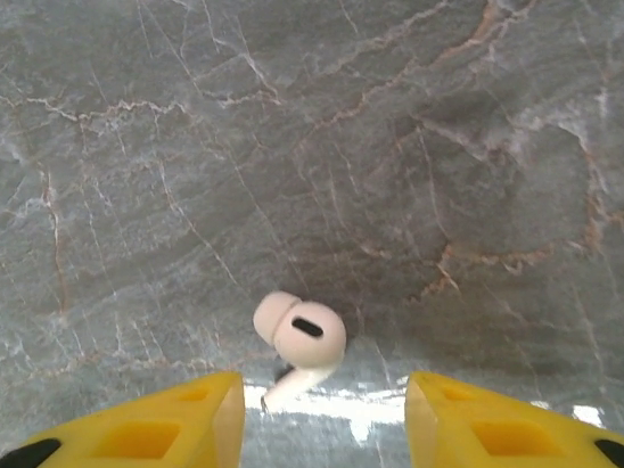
Please report the distance between the lens and the desk located at (410, 126). (in centimeters) Leave out the unit. 9.6
At which pixel can you see a white earbud, and how far away, in centimeters? (301, 342), 9.8cm
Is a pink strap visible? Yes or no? no
Let me know how far beyond the surface at (420, 378) the surface at (109, 70) sits along the viewing direction. (in centimeters) Leave out the unit. 2.9
Tell me how far into the scene the surface at (228, 138) sits, measured from the camera. (in centimeters) Leave out the unit. 10.8
